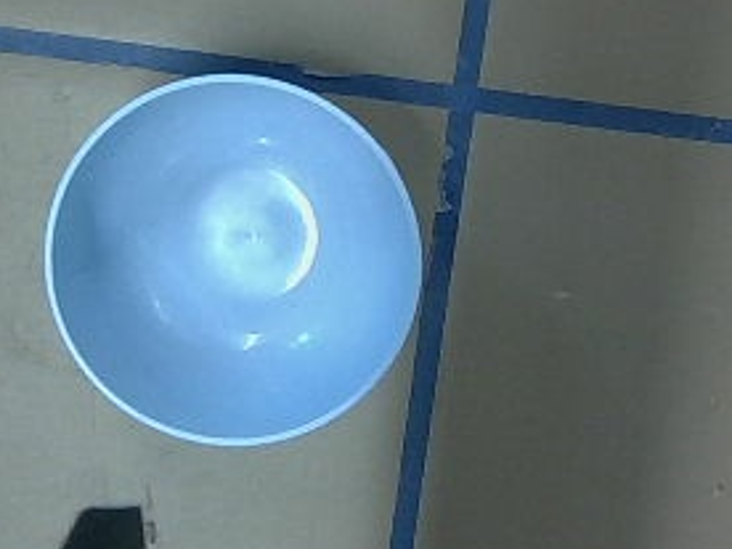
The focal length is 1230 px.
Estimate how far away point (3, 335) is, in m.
0.51
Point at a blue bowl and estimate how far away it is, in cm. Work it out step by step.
Position in the image: (232, 232)
Edge pixels: (46, 259), (420, 259)
Apparent span = 420 − 46 = 374 px
True span ≈ 13.6 cm
Depth = focal length × true span ÷ apparent span = 1230 × 13.6 ÷ 374 = 44.7 cm
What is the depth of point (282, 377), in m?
0.47
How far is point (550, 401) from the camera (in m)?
0.51
